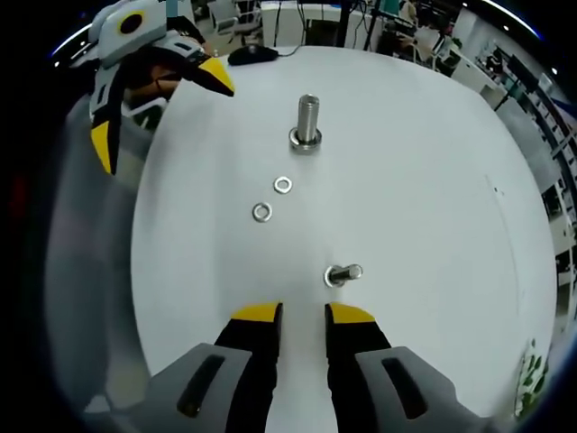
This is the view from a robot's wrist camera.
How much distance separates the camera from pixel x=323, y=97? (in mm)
Around 250 mm

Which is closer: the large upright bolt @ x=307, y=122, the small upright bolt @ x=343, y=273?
The small upright bolt

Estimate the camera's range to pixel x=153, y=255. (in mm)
Around 165 mm

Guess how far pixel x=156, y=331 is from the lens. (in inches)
Around 5.4 in

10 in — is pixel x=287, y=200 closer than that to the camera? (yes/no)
Yes

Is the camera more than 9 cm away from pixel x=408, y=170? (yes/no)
Yes

